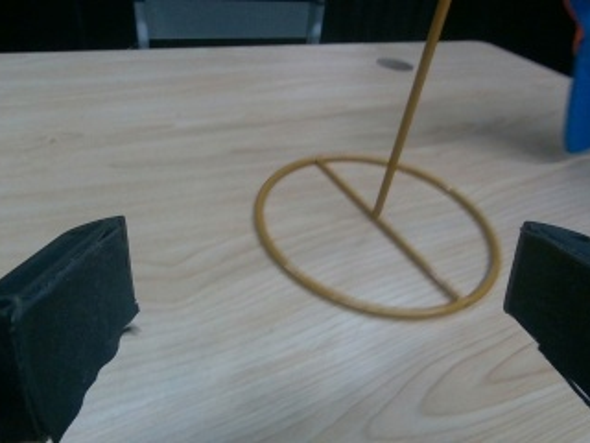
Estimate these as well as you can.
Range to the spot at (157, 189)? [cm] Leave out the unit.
27.0

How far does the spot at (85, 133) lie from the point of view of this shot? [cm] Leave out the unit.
31.4

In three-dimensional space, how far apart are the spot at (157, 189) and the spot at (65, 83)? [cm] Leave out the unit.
20.0

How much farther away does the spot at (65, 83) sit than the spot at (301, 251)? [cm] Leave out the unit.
13.8

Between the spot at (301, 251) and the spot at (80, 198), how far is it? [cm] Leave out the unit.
14.7

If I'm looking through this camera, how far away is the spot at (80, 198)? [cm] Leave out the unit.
25.3

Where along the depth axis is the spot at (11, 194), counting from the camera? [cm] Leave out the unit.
24.7

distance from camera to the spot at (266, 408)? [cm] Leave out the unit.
16.6

